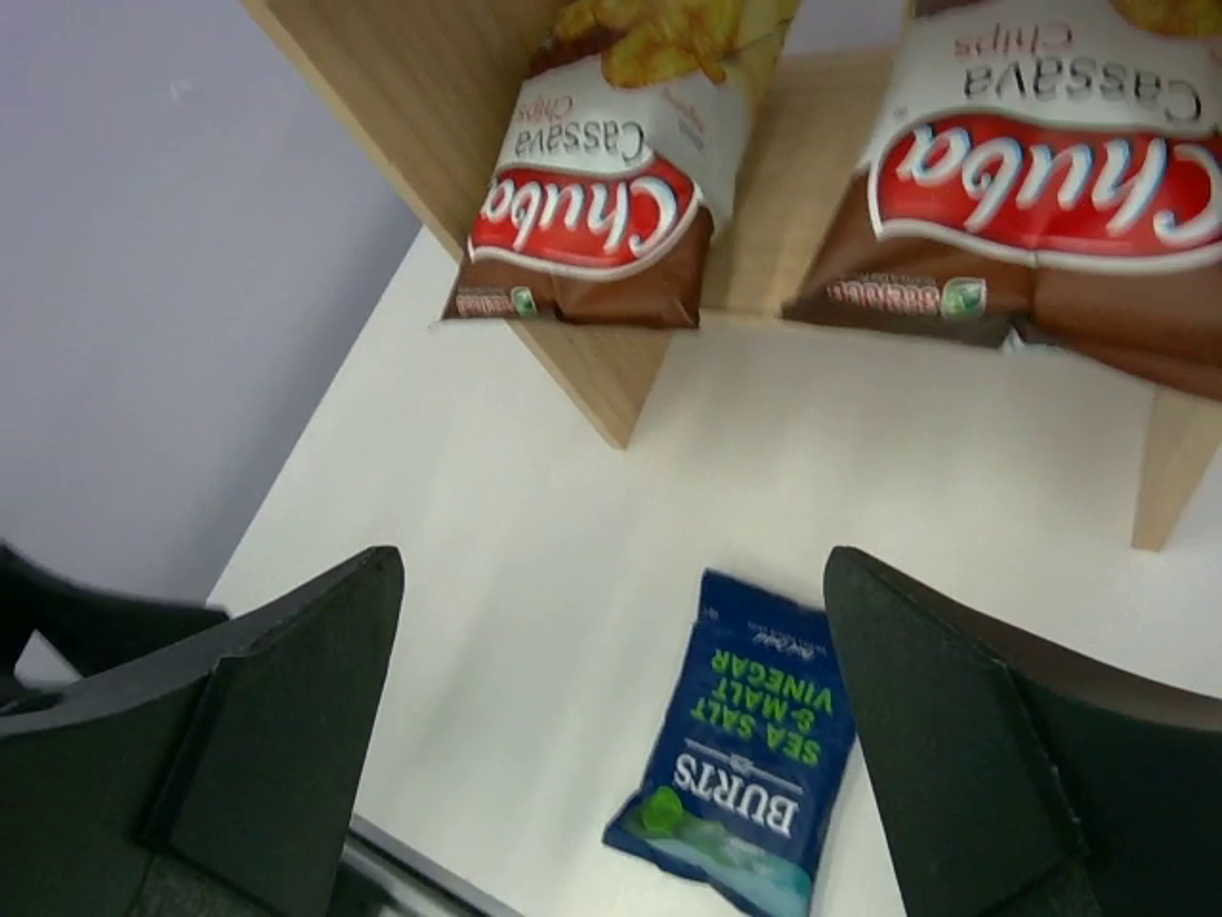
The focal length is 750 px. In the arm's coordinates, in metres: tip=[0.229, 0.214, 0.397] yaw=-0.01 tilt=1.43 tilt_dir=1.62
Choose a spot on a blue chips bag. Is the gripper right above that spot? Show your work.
Blue chips bag: at (728, 810)
Going straight down, the gripper lands at: (877, 802)
Error right in the image ≈ -0.084 m
Error up in the image ≈ -0.003 m
Image right, in the arm's axes = (cos(yaw), sin(yaw)) = (cos(-0.01), sin(-0.01)) = (1.000, -0.010)
Image up, in the arm's axes = (-sin(yaw), cos(yaw)) = (0.010, 1.000)
Move = error right × image right + error up × image up = -0.084 × (1.000, -0.010) + (-0.003) × (0.010, 1.000) = (-0.084, -0.002) m
New position = tip + move = (0.229, 0.214) + (-0.084, -0.002) = (0.145, 0.212) m
Length of the move = √((-0.084)² + (-0.002)²) = 0.084 m
Lined up (within 0.02 m)? 0.084 ≥ 0.02, so no
